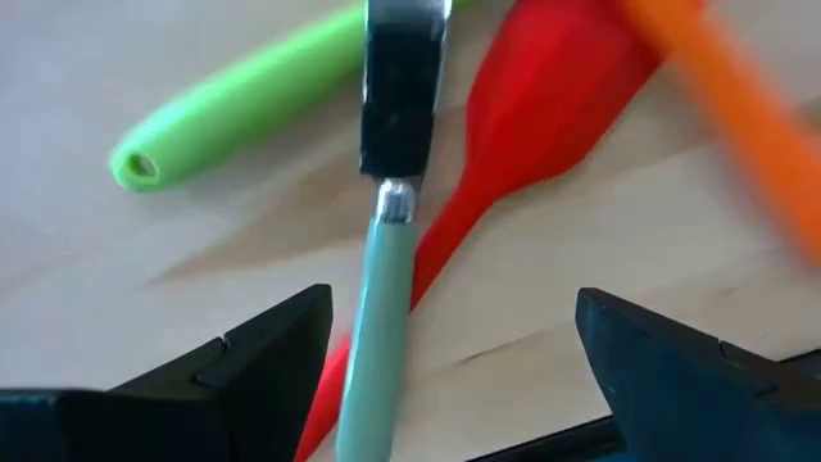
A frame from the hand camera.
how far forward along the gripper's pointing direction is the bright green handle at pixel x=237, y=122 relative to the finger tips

12 mm

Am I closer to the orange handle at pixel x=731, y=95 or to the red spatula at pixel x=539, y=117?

the red spatula

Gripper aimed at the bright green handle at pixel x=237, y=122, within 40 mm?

nope

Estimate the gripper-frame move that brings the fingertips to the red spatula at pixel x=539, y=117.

right by 23 mm; up by 47 mm; forward by 15 mm

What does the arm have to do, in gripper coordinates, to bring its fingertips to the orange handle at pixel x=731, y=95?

right by 70 mm; up by 53 mm; forward by 13 mm

